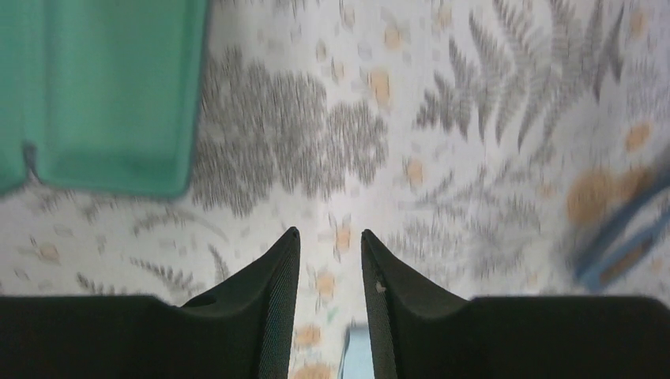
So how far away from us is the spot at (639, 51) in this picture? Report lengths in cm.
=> About 23.0 cm.
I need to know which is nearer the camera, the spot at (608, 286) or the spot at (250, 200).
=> The spot at (250, 200).
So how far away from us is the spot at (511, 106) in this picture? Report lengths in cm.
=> About 22.0 cm.
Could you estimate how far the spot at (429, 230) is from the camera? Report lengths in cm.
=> About 23.5 cm.
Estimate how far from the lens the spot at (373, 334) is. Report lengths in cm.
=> About 11.1 cm.
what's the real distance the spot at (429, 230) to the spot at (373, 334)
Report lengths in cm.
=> About 13.5 cm.
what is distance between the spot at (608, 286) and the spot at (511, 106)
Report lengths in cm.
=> About 18.2 cm.
